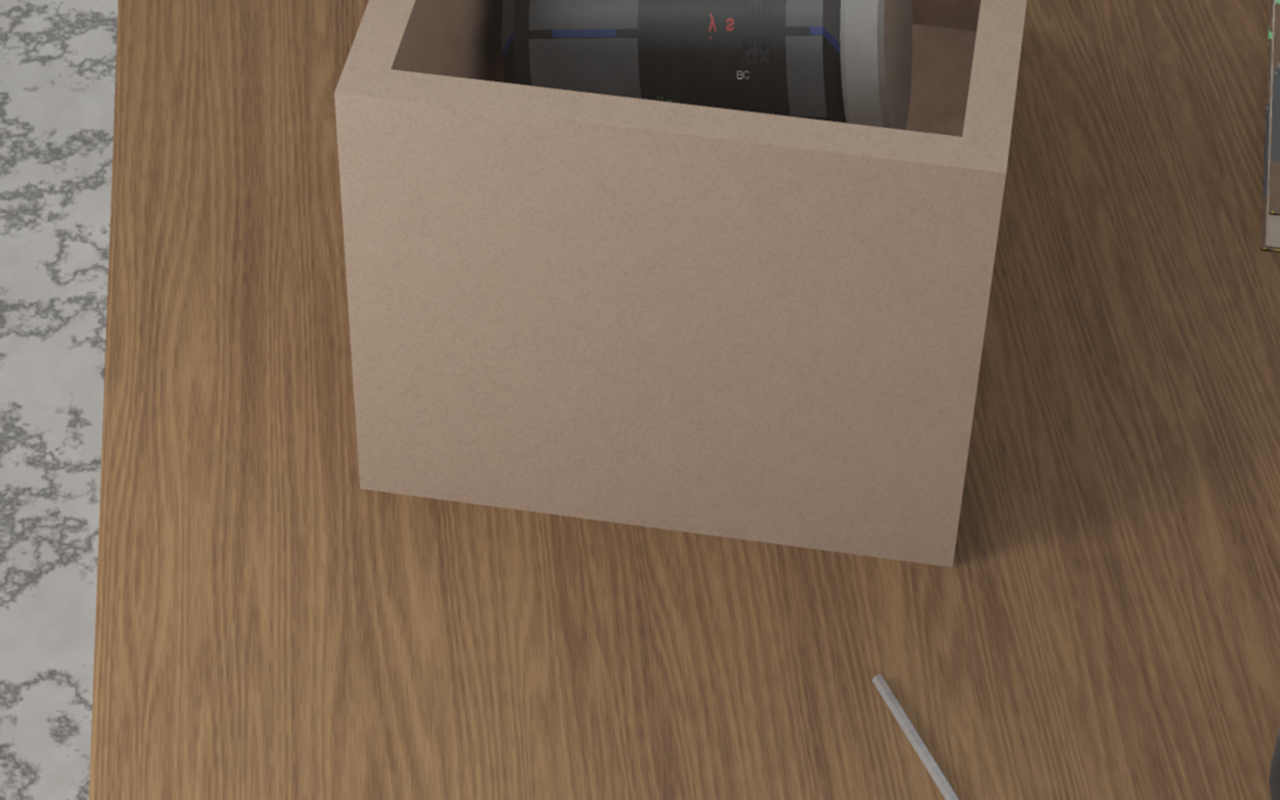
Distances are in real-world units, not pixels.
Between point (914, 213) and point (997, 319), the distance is one hundred ninety-seven millimetres.
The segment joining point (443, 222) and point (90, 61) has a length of one thousand two hundred ninety-six millimetres.
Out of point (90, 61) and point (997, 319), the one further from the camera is point (90, 61).
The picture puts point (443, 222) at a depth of nine hundred thirty millimetres.
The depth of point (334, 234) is one thousand one hundred twelve millimetres.
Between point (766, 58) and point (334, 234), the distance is one hundred eighty-seven millimetres.
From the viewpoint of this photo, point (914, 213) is eight hundred ninety-seven millimetres away.
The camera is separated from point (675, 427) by nine hundred seventy-six millimetres.
